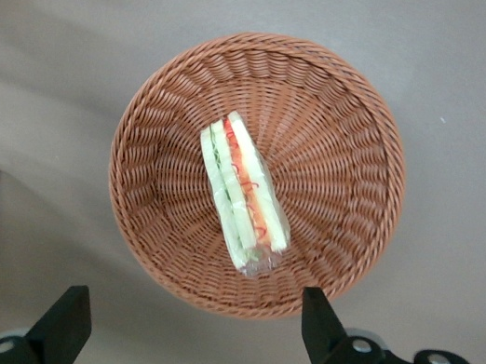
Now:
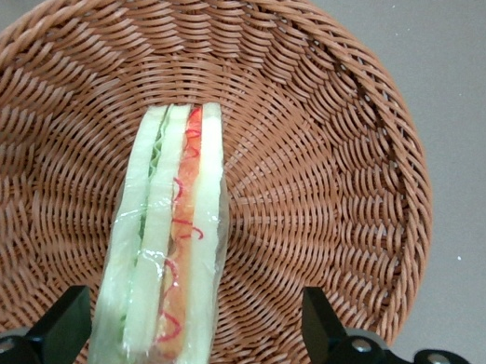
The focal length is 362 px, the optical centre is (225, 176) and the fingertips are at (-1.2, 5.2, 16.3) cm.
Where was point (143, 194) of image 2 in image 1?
[220, 179]
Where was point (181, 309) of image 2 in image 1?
[262, 222]
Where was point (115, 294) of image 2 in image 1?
[230, 229]
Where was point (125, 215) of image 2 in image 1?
[217, 193]
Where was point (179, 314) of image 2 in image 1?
[262, 224]
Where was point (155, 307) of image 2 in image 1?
[250, 227]
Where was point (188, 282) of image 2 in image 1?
[260, 209]
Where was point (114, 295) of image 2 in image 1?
[230, 229]
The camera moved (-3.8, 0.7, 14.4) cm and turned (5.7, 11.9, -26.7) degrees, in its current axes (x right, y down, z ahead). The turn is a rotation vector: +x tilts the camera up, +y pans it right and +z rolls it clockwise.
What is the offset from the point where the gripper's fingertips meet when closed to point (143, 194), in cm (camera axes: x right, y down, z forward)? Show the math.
Match in image 1: (220, 179)
Lens distortion: small
Without the rotation = (220, 179) rotated by (-5.7, -11.9, 26.7) degrees = (137, 194)
Shift in x = 137 - 143 = -6 px, too small to triangulate
Depth ≈ 18.0 cm
Right of the camera = (x - centre x) · depth / focal length = (143 - 225) · 18.0 / 362 = -4.1 cm
Down from the camera = (y - centre y) · depth / focal length = (194 - 176) · 18.0 / 362 = 0.9 cm
Offset = (right, down, depth) - fingertips = (-4.1, 0.9, 18.0) - (-1.2, 5.2, 16.3) = (-2.9, -4.3, 1.7) cm
Between the fingers? no
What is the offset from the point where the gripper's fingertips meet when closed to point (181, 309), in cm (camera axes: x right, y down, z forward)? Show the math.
Match in image 1: (262, 222)
Lens distortion: small
Without the rotation = (262, 222) rotated by (-5.7, -11.9, 26.7) degrees = (155, 253)
Shift in y = 253 - 309 = -56 px
Pixels from centre = 253 - 176 = 77 px
Depth = (focal length · move down - pixels from centre · move ahead) / shift = (362 · 0.7 - 77 · 14.4) / (-56) = (253.4 - 1108.8) / (-56) = -855.4 / (-56) = 15.3 cm
Right of the camera = (x - centre x) · depth / focal length = (181 - 225) · 15.3 / 362 = -1.9 cm
Down from the camera = (y - centre y) · depth / focal length = (309 - 176) · 15.3 / 362 = 5.6 cm
Offset = (right, down, depth) - fingertips = (-1.9, 5.6, 15.3) - (-1.2, 5.2, 16.3) = (-0.7, 0.4, -1.0) cm
Between the fingers? yes
